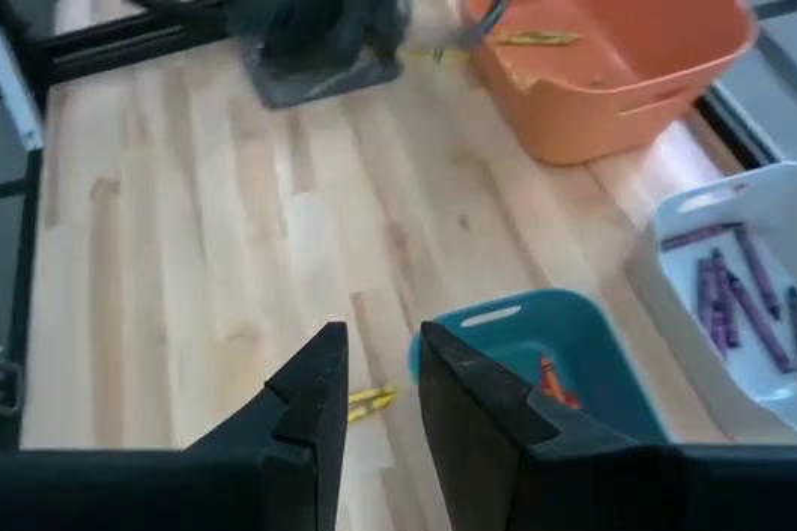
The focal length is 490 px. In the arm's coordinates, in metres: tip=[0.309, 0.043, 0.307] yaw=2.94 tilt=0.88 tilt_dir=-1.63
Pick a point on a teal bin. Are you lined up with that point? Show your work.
Teal bin: at (545, 322)
Spot straight below the gripper: (427, 485)
Error right in the picture ≈ 0.102 m
Error up in the picture ≈ 0.114 m
Picture right, in the arm's axes = (cos(yaw), sin(yaw)) = (cos(2.94), sin(2.94)) = (-0.980, 0.200)
Picture up, in the arm's axes = (-sin(yaw), cos(yaw)) = (-0.200, -0.980)
Move = error right * picture right + error up * picture up = 0.102 * (-0.980, 0.200) + 0.114 * (-0.200, -0.980) = (-0.123, -0.091) m
Goal = tip + move = (0.309, 0.043) + (-0.123, -0.091) = (0.186, -0.048) m
Length of the move = sqrt((-0.123)^2 + (-0.091)^2) = 0.153 m
Lined up (within 0.02 m)? 0.153 >= 0.02, so no
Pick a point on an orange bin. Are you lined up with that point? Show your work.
Orange bin: at (591, 95)
Spot straight below the gripper: (427, 485)
Error right in the picture ≈ 0.156 m
Error up in the picture ≈ 0.273 m
Picture right, in the arm's axes = (cos(yaw), sin(yaw)) = (cos(2.94), sin(2.94)) = (-0.980, 0.200)
Picture up, in the arm's axes = (-sin(yaw), cos(yaw)) = (-0.200, -0.980)
Move = error right * picture right + error up * picture up = 0.156 * (-0.980, 0.200) + 0.273 * (-0.200, -0.980) = (-0.207, -0.236) m
Goal = tip + move = (0.309, 0.043) + (-0.207, -0.236) = (0.102, -0.193) m
Length of the move = sqrt((-0.207)^2 + (-0.236)^2) = 0.314 m
Lined up (within 0.02 m)? 0.314 >= 0.02, so no
